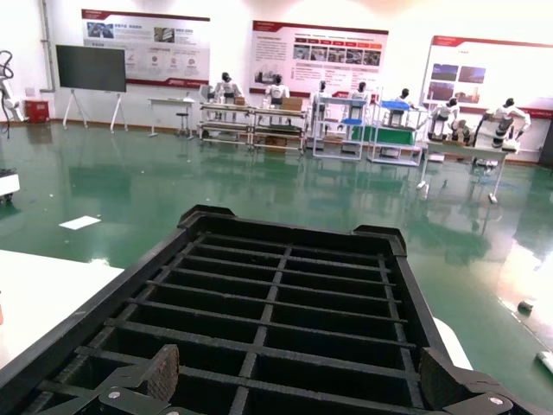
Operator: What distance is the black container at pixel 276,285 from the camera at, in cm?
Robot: 41.8 cm
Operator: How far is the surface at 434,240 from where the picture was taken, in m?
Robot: 2.937 m
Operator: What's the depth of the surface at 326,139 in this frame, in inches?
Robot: 240.6 in
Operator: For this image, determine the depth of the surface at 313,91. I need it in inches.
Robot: 244.9 in
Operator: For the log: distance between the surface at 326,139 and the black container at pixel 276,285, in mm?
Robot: 5916 mm
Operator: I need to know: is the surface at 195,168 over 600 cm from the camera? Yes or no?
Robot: no
